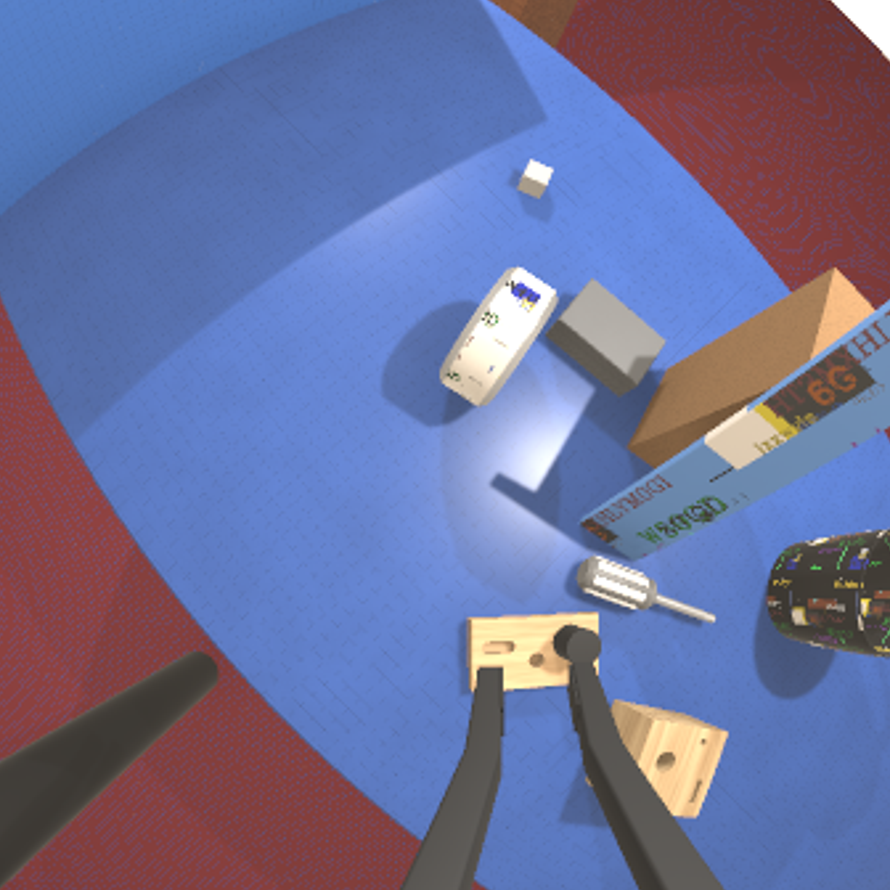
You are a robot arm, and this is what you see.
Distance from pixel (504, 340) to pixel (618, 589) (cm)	17
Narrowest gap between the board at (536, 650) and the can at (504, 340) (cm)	13
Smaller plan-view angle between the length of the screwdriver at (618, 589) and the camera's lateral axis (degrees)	22
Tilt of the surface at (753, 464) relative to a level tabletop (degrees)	71
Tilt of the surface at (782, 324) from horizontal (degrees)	90
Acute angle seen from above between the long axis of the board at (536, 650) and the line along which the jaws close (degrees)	1
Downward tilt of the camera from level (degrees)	76
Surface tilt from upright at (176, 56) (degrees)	0
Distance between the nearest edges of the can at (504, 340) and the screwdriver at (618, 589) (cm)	12
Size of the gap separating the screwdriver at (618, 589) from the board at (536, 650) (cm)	1
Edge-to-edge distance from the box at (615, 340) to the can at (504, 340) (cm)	1
